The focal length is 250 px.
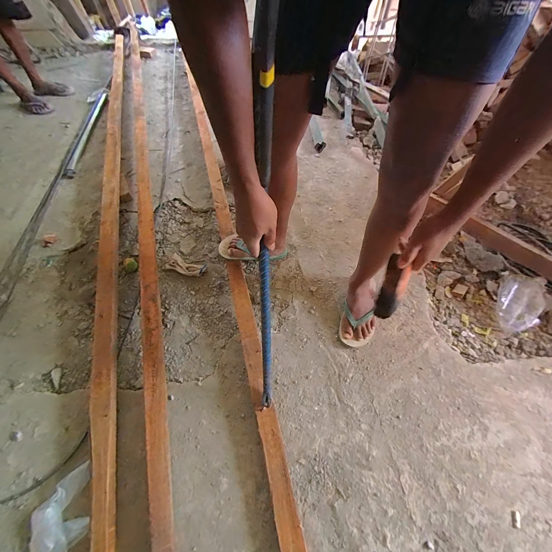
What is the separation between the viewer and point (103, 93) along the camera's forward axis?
5.298ft

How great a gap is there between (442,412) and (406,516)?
0.273m

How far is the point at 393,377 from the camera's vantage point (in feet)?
2.506

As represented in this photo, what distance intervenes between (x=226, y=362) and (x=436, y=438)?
0.635 meters

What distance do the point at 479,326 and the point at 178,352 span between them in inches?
42.07

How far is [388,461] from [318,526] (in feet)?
0.757

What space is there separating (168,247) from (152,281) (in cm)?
24.7

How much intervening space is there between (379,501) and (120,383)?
2.593 feet

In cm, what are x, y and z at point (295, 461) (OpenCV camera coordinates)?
(5.4, 49.7, 66.7)

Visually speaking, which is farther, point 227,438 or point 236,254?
point 236,254

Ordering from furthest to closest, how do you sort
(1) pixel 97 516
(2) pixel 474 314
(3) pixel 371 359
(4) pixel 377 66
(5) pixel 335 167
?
(4) pixel 377 66
(5) pixel 335 167
(2) pixel 474 314
(3) pixel 371 359
(1) pixel 97 516

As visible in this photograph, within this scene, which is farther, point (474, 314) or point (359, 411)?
point (474, 314)

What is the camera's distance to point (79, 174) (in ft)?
4.071

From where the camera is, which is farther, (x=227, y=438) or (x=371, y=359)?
(x=371, y=359)

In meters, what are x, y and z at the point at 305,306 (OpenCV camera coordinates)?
(0.107, 0.109, 0.894)

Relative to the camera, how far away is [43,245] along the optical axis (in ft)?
3.380

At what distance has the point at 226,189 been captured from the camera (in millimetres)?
1183

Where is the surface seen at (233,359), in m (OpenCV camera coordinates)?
(-0.139, 0.273, 0.810)

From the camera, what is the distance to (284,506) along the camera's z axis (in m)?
0.584

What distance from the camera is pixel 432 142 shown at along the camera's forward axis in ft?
1.372

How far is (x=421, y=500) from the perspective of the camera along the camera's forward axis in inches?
24.13

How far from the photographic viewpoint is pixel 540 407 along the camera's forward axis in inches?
27.92

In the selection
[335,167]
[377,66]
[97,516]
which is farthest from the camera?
[377,66]
